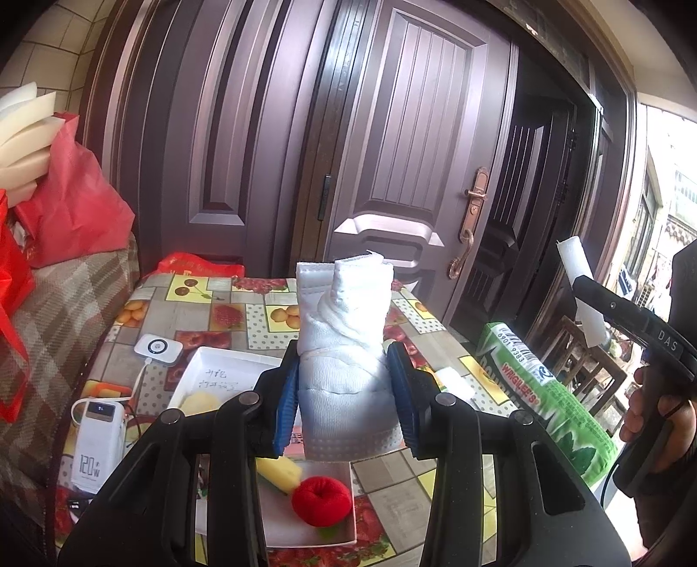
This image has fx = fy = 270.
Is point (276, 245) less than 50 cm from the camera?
no
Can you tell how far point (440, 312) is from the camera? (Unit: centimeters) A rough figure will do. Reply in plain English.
In camera coordinates, point (440, 312) has a depth of 134 cm.
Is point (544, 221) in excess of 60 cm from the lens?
yes
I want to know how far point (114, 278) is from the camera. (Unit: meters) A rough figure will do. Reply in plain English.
The distance between the lens and point (114, 278) is 0.49 m.
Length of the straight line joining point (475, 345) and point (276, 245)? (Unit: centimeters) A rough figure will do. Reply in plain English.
Between point (475, 345) and point (276, 245), the distance is 181 cm.
